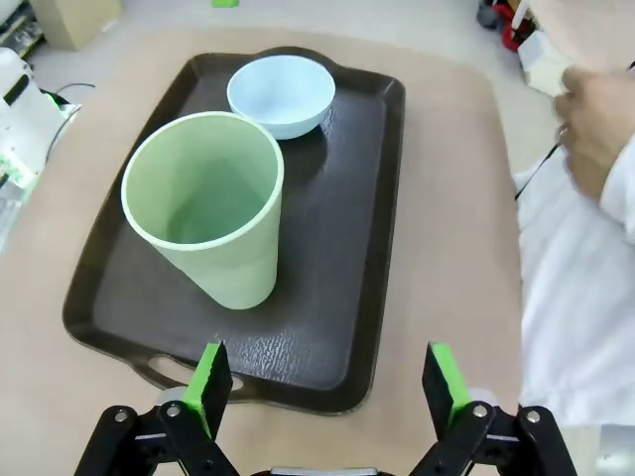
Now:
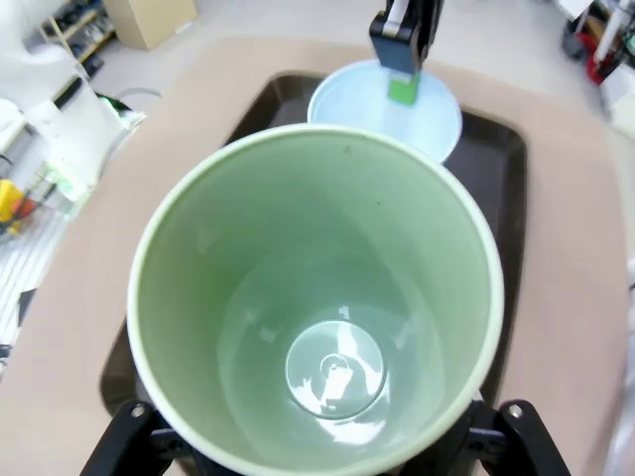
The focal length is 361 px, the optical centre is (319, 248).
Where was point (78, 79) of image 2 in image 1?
[25, 78]
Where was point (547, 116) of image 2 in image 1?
[428, 70]
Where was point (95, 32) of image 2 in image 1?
[25, 37]
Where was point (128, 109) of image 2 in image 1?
[66, 102]
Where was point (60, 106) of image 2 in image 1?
[9, 102]
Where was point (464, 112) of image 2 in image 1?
[348, 71]
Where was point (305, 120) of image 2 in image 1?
[217, 91]
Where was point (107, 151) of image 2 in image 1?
[51, 139]
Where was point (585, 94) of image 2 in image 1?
[501, 59]
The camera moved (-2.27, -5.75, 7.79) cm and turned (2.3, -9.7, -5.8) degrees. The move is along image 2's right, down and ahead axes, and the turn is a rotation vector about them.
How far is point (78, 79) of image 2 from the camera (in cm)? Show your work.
Same point in image 1: (25, 78)
Lens distortion: too large to triangulate
Depth by eye ≈ 39.8 cm
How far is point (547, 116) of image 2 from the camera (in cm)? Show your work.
Same point in image 1: (428, 70)
Lens distortion: too large to triangulate
Depth by eye ≈ 37.2 cm
